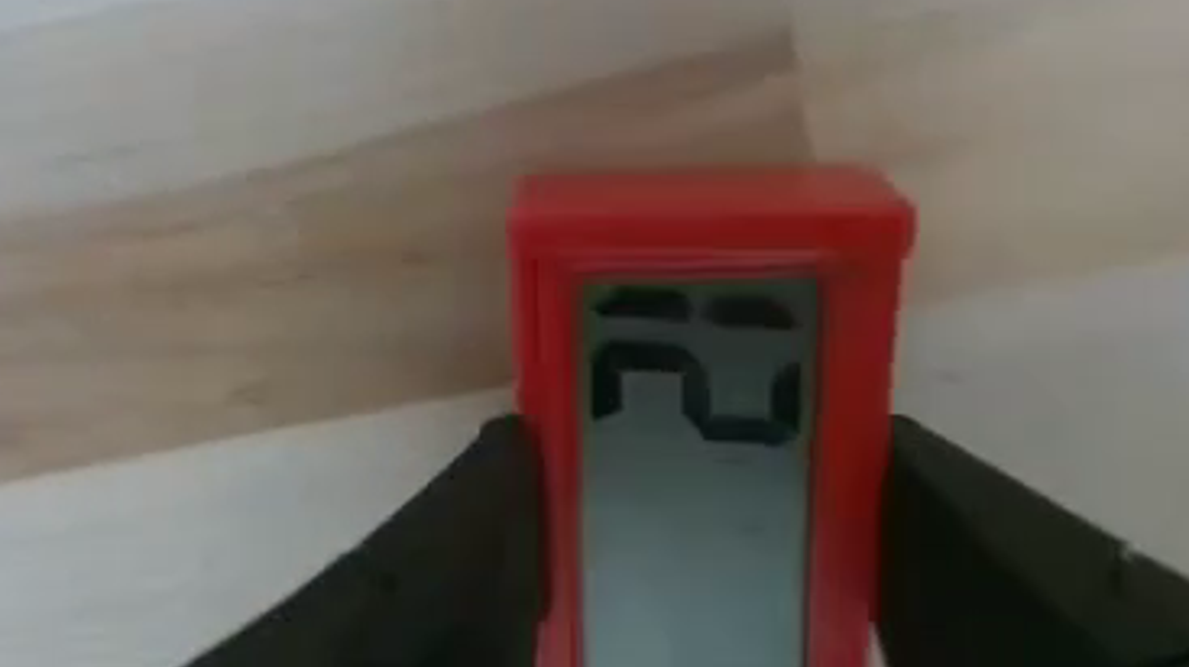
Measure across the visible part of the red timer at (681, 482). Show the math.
Physical span ≈ 2.8 cm
Endpoints: (545, 482), (879, 482)
Span in pixels = 879 - 545 = 334 px
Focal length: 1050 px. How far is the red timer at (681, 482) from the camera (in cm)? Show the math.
Depth = focal length · physical span / span in pixels = 1050 · 2.8 / 334 = 8.8 cm
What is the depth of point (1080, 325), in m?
0.092
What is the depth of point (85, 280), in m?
0.086
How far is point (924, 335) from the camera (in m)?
0.092
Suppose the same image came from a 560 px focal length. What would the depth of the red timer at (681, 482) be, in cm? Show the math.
Depth = focal length · physical span / span in pixels = 560 · 2.8 / 334 = 4.7 cm
